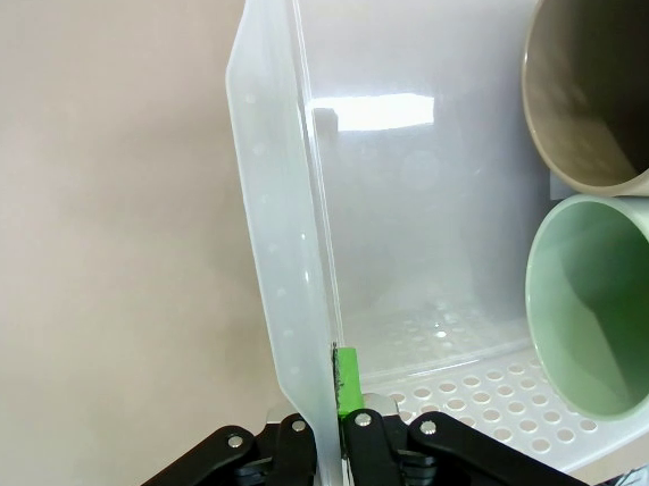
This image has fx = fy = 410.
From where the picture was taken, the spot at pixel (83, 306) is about 19.2 centimetres away.
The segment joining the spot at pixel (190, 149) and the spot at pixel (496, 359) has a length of 19.0 centimetres.
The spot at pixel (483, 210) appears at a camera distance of 18.3 centimetres.
